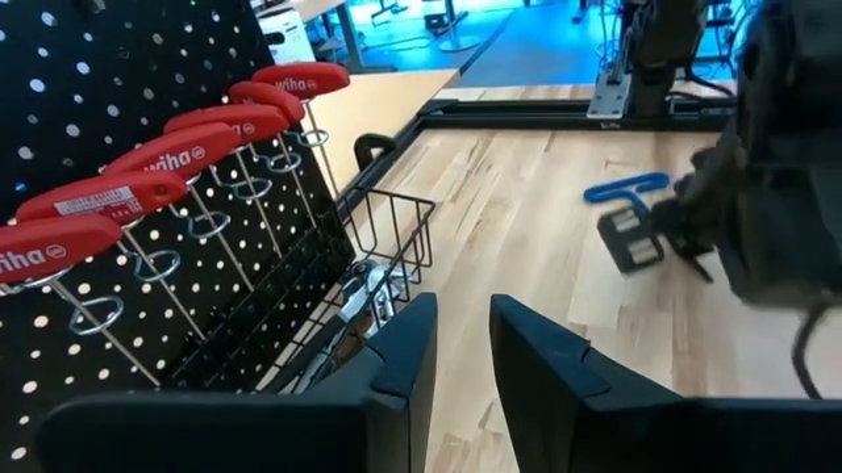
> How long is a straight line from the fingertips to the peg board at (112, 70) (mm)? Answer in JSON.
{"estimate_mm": 275}
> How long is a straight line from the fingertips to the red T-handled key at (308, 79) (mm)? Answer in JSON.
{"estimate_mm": 268}
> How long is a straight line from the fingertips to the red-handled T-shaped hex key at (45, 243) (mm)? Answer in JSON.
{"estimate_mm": 198}
